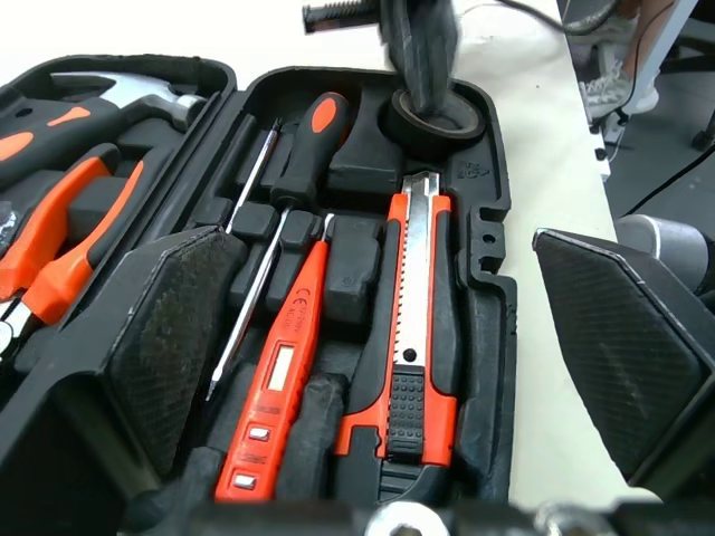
From the lens, the tape roll at (465, 126) is about 23.9 centimeters away.
Seen from the camera, of the spot at (260, 166) and the spot at (241, 243) the further one is the spot at (260, 166).
From the viewpoint of this photo, the spot at (257, 165) is 23.6 centimeters away.
The distance from the spot at (241, 243) to the spot at (615, 441) is 16.0 centimeters.
The spot at (239, 200) appears at a camera distance of 22.0 centimeters.
In the depth comparison of the spot at (569, 75) and the spot at (615, 441), the closer one is the spot at (615, 441).
As the crow flies, the spot at (239, 200) to the tape roll at (465, 126) is 12.7 centimeters.
